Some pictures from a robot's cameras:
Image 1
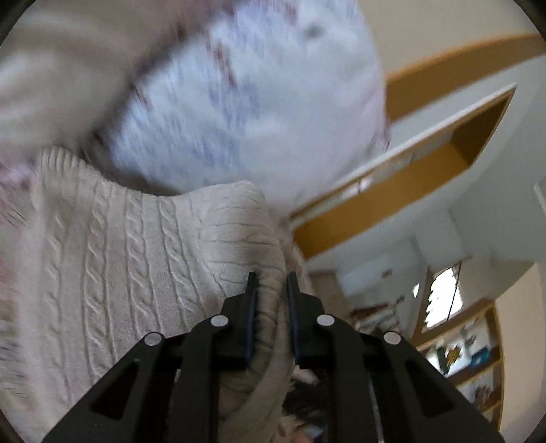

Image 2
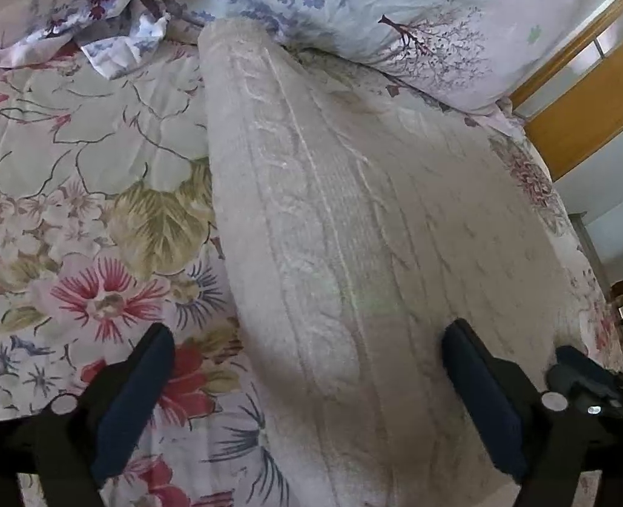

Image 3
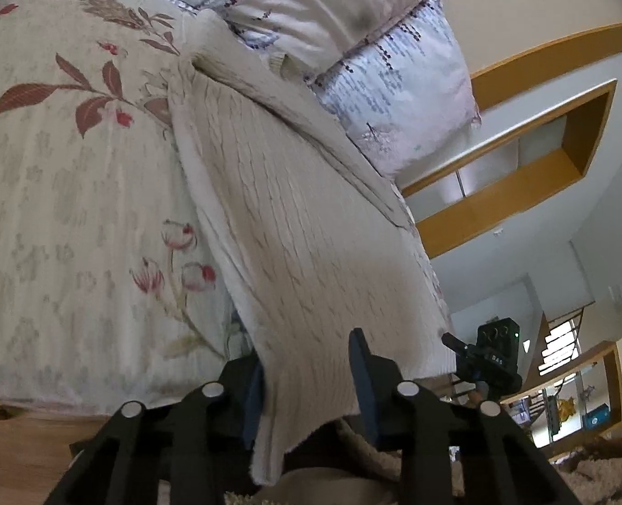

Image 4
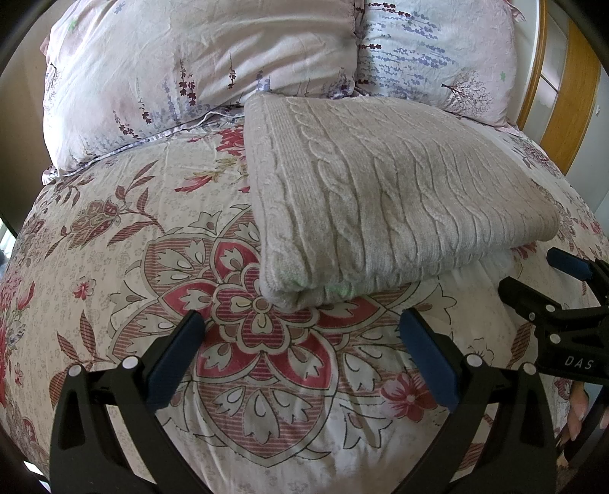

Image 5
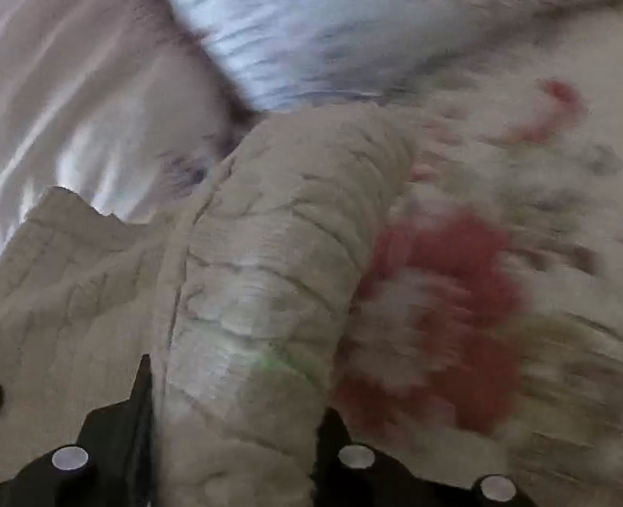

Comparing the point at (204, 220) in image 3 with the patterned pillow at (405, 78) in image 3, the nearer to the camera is the point at (204, 220) in image 3.
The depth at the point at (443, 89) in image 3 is 0.54 m.
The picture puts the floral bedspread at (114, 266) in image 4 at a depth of 0.13 m.
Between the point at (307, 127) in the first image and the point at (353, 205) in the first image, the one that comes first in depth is the point at (307, 127) in the first image.
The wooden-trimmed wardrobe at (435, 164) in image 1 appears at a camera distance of 1.36 m.
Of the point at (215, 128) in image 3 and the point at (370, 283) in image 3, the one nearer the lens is the point at (215, 128) in image 3.
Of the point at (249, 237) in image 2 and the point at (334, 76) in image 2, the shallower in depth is the point at (249, 237) in image 2.
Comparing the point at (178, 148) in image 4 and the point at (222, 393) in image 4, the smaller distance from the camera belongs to the point at (222, 393) in image 4.
